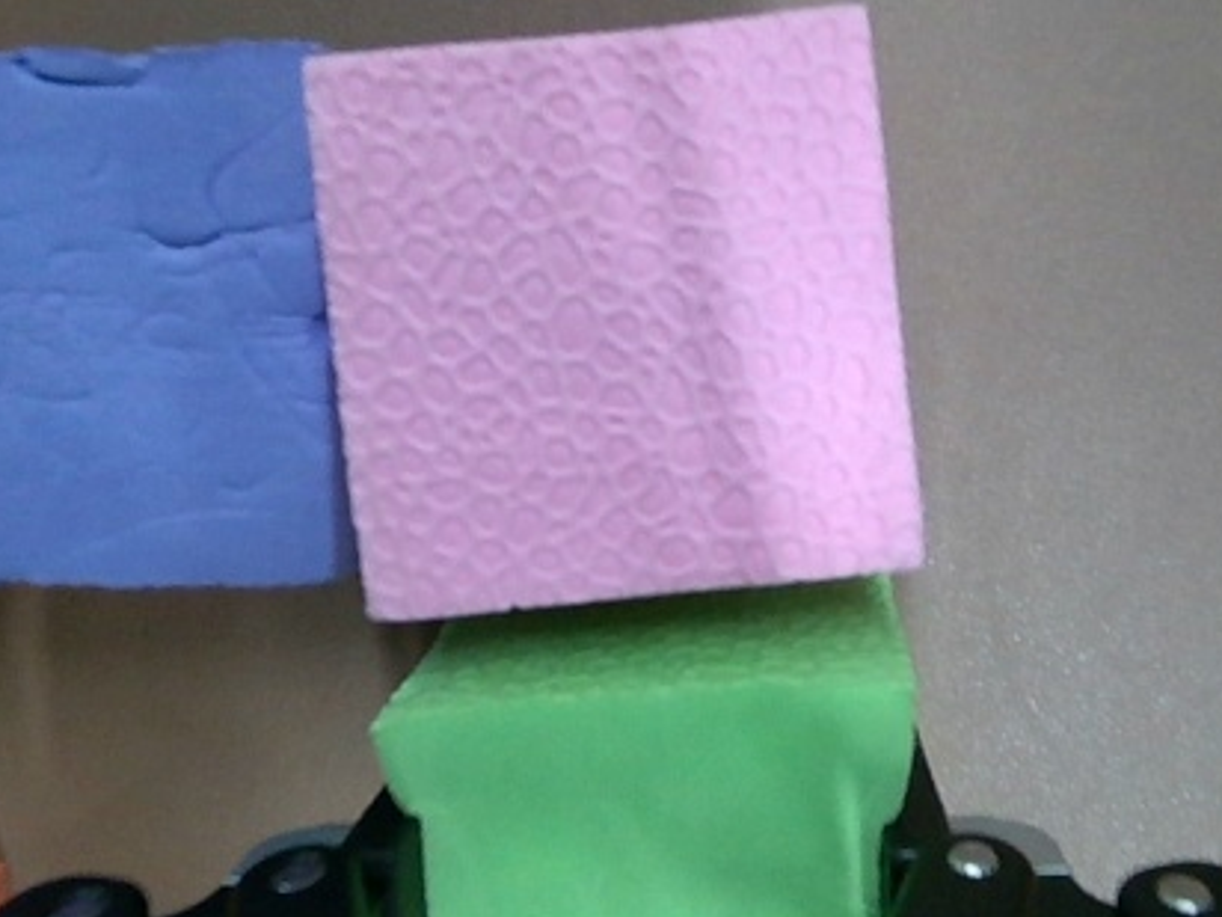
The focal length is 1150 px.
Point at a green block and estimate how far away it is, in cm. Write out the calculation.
Location: (654, 787)
Edges: (426, 848), (896, 805)
Apparent size = √((896 − 426)² + (848 − 805)²) = 472 px
Actual size ≈ 5.1 cm
Distance from the camera = focal length × actual size / apparent size = 1150 × 5.1 / 472 = 12.4 cm
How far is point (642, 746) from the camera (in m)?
0.120
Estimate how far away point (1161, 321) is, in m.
0.182
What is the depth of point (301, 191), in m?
0.125
